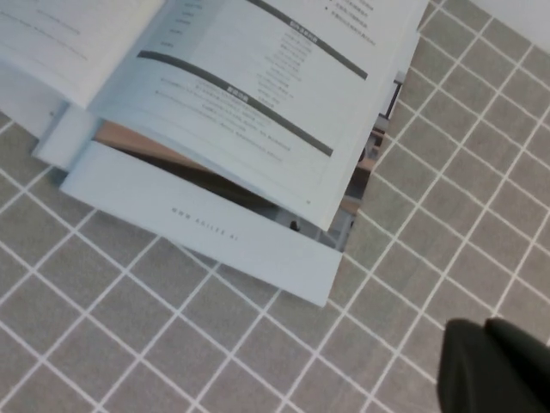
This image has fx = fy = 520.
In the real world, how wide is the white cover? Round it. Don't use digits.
Five centimetres
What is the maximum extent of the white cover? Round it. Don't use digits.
Twenty-one centimetres
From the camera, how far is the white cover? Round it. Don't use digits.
Thirty-nine centimetres
